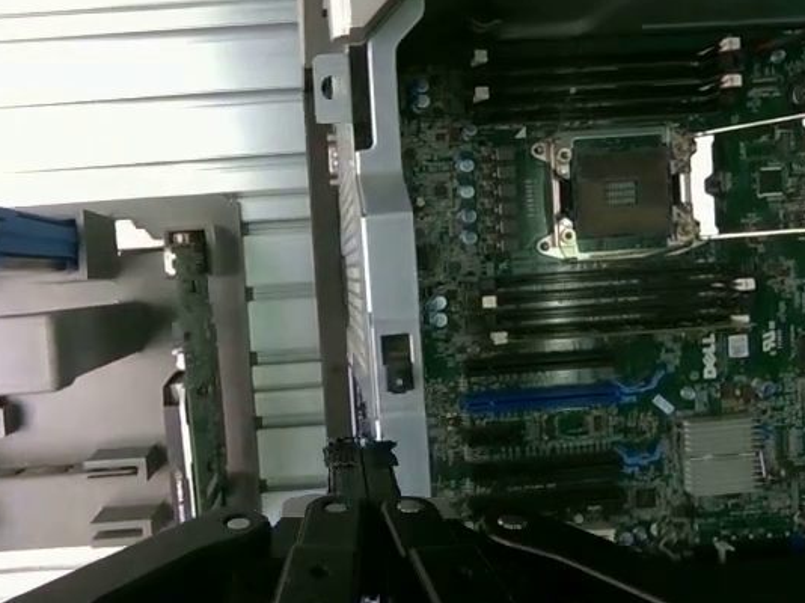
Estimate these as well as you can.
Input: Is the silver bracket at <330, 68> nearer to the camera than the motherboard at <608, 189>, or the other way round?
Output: Of the silver bracket at <330, 68> and the motherboard at <608, 189>, the one nearer the lens is the silver bracket.
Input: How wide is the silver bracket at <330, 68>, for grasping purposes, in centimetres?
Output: A gripper closing on the silver bracket at <330, 68> needs an opening of about 1.3 centimetres.
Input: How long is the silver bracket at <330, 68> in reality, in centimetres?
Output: Along its longest axis, the silver bracket at <330, 68> measures 2.4 centimetres.
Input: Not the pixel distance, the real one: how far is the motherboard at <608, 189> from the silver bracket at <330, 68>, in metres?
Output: Measured in 3D, the distance from the motherboard at <608, 189> to the silver bracket at <330, 68> is 0.213 metres.
